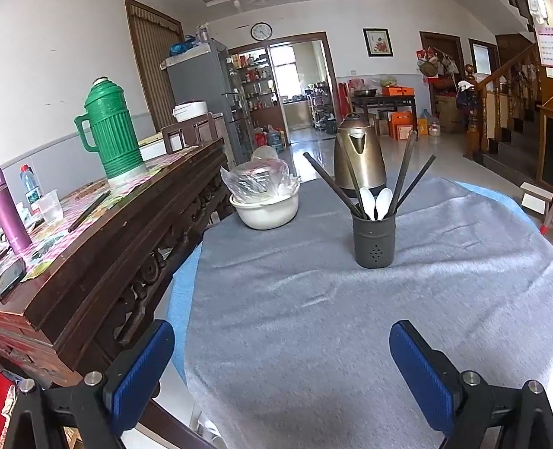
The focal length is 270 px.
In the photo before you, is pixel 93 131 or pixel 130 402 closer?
pixel 130 402

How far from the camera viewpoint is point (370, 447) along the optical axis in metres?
0.195

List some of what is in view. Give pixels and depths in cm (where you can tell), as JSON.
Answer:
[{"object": "brass-coloured kettle", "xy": [357, 153], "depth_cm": 68.9}, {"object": "dark carved wooden sideboard", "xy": [107, 248], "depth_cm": 38.6}, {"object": "white bowl", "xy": [266, 210], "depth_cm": 63.4}, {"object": "purple flask", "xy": [6, 210]}, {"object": "dark utensil holder", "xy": [372, 241], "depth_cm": 43.5}, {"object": "green thermos jug", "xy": [112, 135], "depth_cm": 61.3}]

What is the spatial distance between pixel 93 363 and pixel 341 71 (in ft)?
16.189

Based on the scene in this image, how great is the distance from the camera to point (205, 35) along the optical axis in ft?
7.958

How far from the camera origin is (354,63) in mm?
3923

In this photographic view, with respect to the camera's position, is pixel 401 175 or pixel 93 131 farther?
pixel 93 131

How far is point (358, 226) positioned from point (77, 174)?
1.712 metres

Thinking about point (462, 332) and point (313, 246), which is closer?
point (462, 332)

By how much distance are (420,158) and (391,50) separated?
251.7 cm

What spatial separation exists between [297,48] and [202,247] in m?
4.748

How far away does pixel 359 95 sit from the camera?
3841 mm

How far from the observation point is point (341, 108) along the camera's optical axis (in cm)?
430.5

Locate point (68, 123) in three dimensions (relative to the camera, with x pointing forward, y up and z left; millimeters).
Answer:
(1241, 696, 1345)

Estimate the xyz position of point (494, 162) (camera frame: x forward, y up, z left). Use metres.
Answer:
(2.181, 0.770, -2.421)

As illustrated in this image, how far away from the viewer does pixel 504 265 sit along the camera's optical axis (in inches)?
14.40

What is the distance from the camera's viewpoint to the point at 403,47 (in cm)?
365.3

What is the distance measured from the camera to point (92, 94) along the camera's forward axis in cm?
55.3
